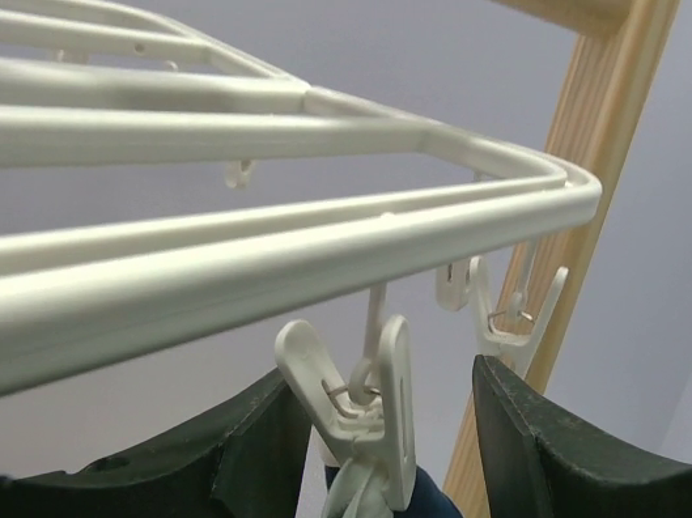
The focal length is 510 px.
Operator: Compute the distance from the fingertips to the white clip at x=377, y=431.
[A] 32 mm
[B] 64 mm
Robot: A
